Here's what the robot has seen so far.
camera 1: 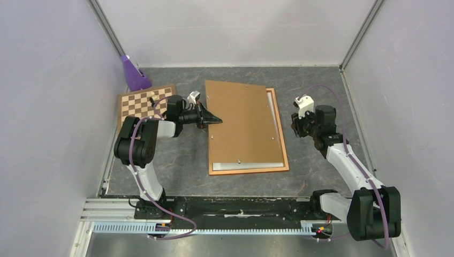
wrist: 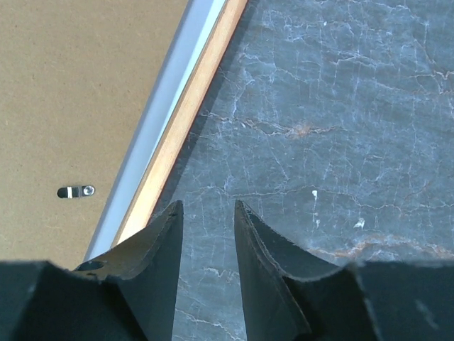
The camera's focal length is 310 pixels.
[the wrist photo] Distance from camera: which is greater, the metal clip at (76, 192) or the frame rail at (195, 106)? frame rail
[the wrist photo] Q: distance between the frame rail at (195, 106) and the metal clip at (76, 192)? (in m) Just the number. 0.11
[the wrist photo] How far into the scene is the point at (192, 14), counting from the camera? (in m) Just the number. 0.25
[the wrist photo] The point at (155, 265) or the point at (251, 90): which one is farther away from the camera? point at (251, 90)
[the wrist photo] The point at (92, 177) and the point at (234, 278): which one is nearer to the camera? point at (92, 177)
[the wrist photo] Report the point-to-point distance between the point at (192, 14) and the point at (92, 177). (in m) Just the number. 0.15
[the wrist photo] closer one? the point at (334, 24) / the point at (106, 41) point at (106, 41)
